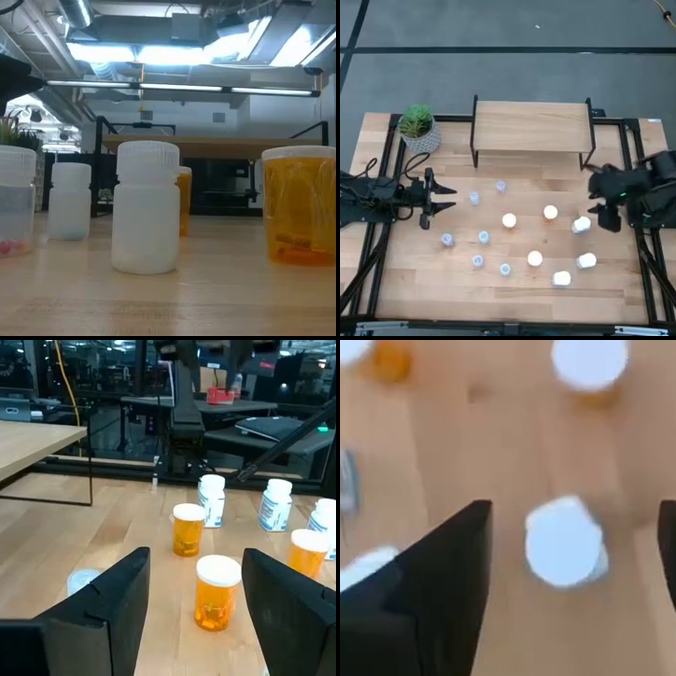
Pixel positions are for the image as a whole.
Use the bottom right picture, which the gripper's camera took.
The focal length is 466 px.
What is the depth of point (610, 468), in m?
0.319
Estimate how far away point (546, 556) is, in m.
0.234
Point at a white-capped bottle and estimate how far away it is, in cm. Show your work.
Location: (566, 540)
Edge pixels: (553, 500), (574, 586)
Span in pixels = √((574 - 553)² + (586 - 500)²) = 89 px
Physical span ≈ 4.4 cm
Depth = focal length × physical span / span in pixels = 466 × 4.4 / 89 = 23.0 cm
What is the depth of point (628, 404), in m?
0.322
